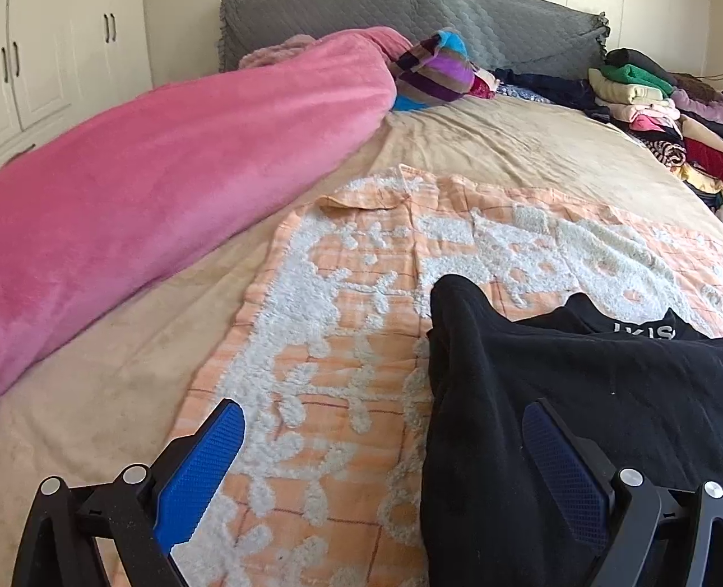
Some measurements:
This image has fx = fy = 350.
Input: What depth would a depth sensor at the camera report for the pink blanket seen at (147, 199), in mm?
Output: 300 millimetres
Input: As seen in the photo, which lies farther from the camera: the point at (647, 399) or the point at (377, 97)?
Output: The point at (377, 97)
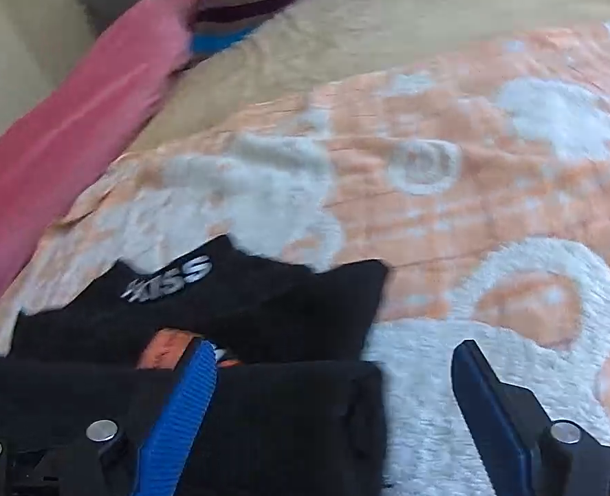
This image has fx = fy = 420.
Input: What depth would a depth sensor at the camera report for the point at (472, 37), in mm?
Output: 457 millimetres
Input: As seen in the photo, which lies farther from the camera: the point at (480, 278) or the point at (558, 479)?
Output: The point at (480, 278)
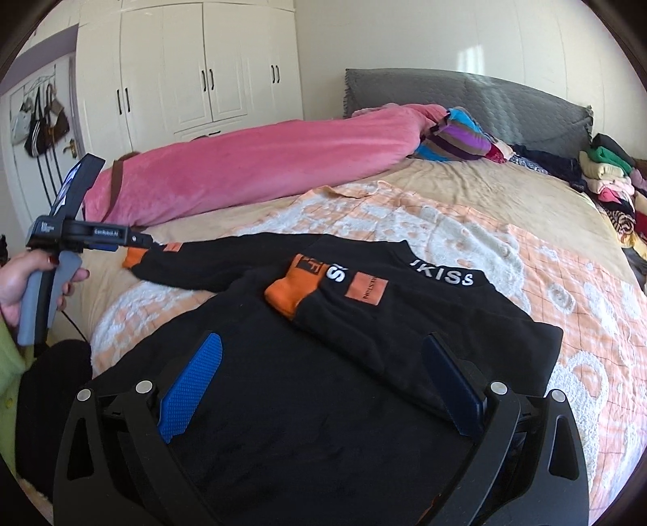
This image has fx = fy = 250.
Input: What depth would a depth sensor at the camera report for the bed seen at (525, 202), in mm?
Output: 585 millimetres
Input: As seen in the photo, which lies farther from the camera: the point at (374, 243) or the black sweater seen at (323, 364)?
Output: The point at (374, 243)
